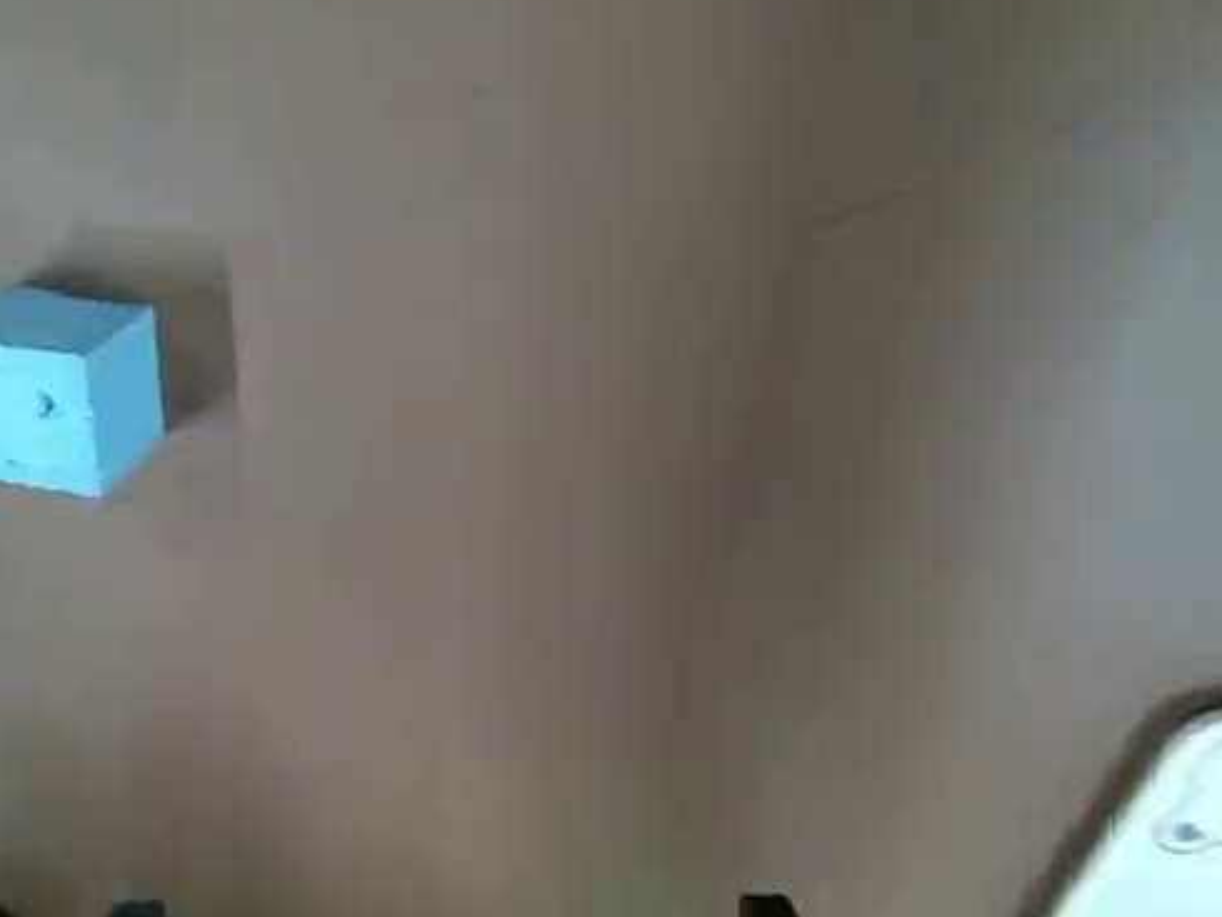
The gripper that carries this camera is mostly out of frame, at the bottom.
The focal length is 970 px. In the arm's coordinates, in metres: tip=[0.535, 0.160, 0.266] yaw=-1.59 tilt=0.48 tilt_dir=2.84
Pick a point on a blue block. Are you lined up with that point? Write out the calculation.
Blue block: pixel (48, 378)
Where the gripper would land: (590, 340)
Error right in the picture ≈ -0.197 m
Error up in the picture ≈ -0.003 m
Picture right, in the arm's axes = (cos(yaw), sin(yaw)) = (cos(-1.59), sin(-1.59)) = (-0.019, -1.000)
Picture up, in the arm's axes = (-sin(yaw), cos(yaw)) = (1.000, -0.019)
Move = error right × picture right + error up × picture up = -0.197 × (-0.019, -1.000) + (-0.003) × (1.000, -0.019) = (0.001, 0.197) m
New position = tip + move = (0.535, 0.160) + (0.001, 0.197) = (0.536, 0.357) m
Distance to move = √(0.001² + 0.197²) = 0.197 m
Lined up (within 0.02 m)? 0.197 ≥ 0.02, so no
